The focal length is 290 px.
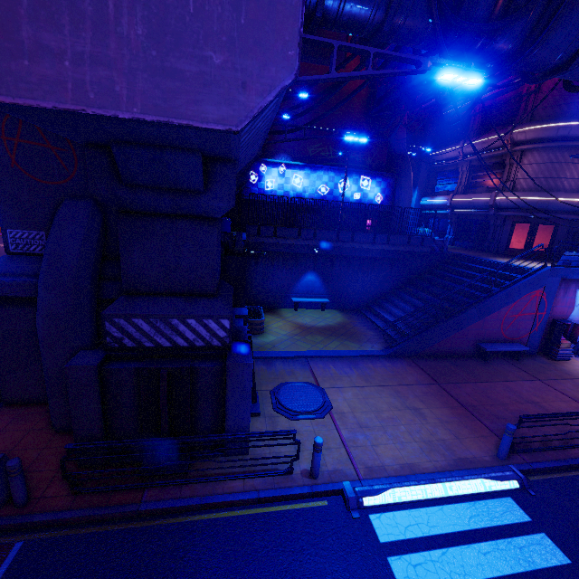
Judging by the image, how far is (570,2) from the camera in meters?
6.43

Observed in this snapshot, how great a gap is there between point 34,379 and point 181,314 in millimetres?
5657

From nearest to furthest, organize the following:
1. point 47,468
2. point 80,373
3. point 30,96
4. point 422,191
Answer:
point 30,96, point 80,373, point 47,468, point 422,191

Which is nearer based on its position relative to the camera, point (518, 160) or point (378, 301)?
point (378, 301)

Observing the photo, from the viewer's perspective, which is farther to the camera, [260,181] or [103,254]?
[260,181]

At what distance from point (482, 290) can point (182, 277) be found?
1565 cm

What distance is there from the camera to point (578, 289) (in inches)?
589

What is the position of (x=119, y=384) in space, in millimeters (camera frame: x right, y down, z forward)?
(-3893, 2191, 6645)

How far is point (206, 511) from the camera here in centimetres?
630

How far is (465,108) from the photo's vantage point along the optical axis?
26656mm

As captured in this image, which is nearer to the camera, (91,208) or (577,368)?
(91,208)

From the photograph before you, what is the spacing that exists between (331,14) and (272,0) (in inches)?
154

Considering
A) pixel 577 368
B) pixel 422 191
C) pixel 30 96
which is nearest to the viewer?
pixel 30 96

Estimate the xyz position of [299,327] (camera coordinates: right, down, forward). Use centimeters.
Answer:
(58, 213, 1602)

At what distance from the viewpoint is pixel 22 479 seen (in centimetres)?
582

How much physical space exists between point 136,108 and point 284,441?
815 centimetres

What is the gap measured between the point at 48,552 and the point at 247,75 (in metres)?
8.66

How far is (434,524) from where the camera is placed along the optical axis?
6.42 meters

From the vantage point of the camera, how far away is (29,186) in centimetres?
769

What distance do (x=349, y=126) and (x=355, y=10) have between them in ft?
62.7

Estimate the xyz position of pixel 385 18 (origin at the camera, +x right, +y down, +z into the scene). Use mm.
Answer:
(2048, -5758, 6152)

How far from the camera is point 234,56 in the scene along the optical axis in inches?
137

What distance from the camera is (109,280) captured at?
26.8 feet
